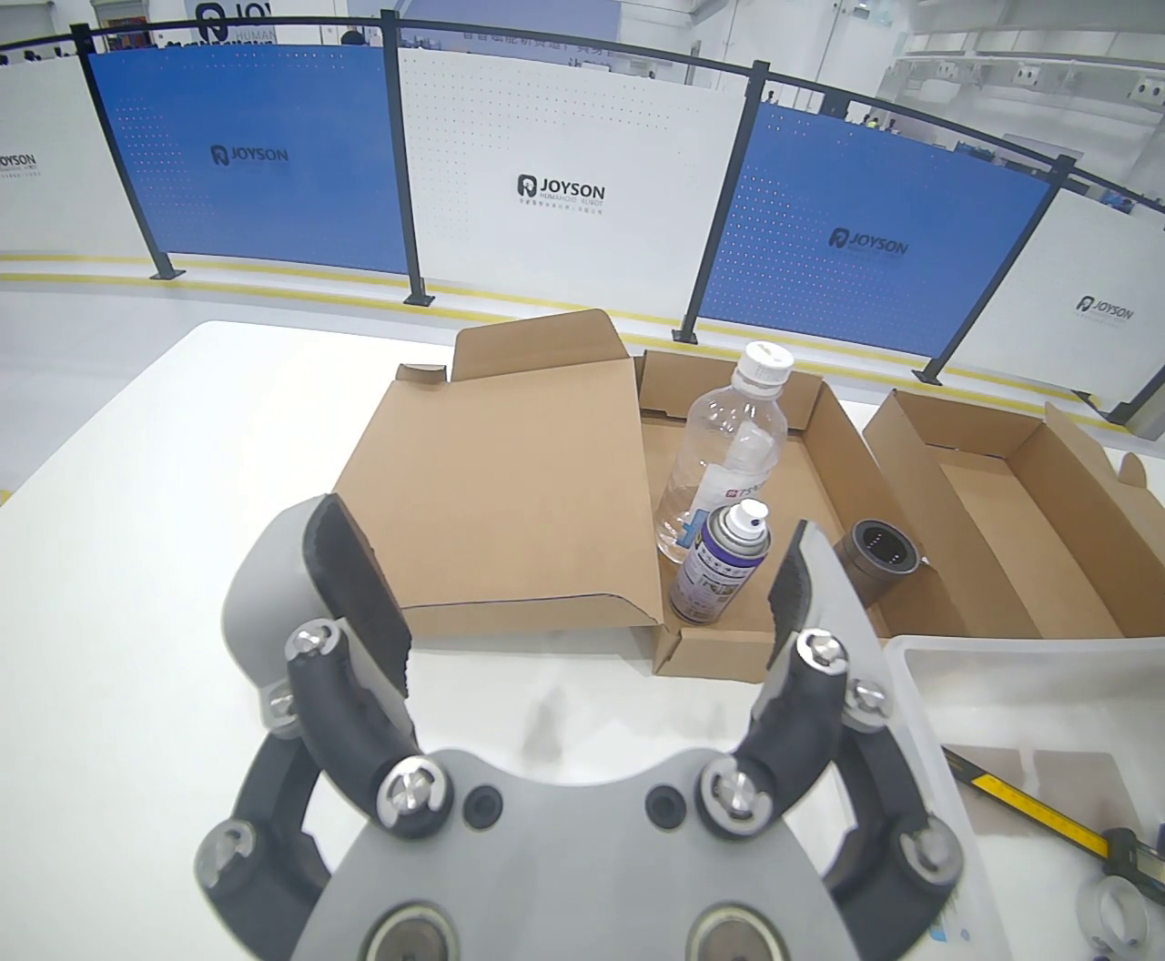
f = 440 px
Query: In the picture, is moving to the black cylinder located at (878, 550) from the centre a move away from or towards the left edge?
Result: away from
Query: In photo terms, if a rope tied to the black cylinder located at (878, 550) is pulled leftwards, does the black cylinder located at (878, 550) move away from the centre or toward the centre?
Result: toward the centre
